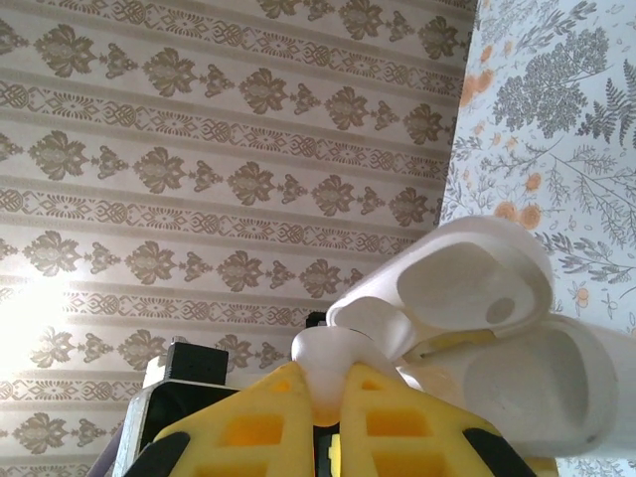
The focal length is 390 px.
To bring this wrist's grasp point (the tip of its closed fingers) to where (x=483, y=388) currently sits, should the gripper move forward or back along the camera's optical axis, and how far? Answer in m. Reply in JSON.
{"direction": "back", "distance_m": 0.022}

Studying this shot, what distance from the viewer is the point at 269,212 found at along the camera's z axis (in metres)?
0.625

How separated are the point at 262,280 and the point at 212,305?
0.090 metres

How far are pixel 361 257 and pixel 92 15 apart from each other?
1.744 feet

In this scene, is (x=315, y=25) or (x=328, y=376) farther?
(x=315, y=25)

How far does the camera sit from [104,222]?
1.871 ft

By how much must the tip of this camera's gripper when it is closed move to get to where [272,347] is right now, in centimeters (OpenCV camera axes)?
(-8.3, 15.0, 56.7)

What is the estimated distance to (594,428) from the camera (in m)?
0.054

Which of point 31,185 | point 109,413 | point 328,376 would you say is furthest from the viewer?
point 109,413

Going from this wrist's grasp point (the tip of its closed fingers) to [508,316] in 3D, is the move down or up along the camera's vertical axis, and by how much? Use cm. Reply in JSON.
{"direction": "up", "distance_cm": 2.2}

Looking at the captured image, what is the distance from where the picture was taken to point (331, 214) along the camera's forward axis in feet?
2.127

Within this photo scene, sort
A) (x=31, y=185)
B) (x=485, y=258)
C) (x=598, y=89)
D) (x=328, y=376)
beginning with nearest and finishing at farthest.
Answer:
(x=485, y=258), (x=328, y=376), (x=598, y=89), (x=31, y=185)

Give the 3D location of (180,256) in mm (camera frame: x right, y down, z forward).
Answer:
(-219, 29, 604)

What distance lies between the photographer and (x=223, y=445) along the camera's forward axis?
2.40 inches

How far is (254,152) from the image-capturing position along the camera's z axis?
60.5 cm

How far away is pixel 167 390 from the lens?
12.7 centimetres

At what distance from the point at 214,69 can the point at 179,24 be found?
0.075m

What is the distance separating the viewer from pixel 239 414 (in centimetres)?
7.0

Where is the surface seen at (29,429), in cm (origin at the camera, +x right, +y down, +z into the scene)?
(-44.7, 29.4, 58.8)

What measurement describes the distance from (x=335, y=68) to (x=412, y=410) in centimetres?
62.0

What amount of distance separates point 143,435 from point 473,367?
0.102m

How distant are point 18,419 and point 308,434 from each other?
73.4 cm

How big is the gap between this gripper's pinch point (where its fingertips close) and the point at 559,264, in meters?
0.373

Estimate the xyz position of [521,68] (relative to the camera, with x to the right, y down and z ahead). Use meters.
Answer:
(0.243, -0.206, 0.466)

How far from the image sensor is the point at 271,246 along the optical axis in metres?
0.634

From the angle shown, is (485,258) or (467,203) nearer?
(485,258)

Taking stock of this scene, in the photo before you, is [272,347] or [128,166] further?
[272,347]
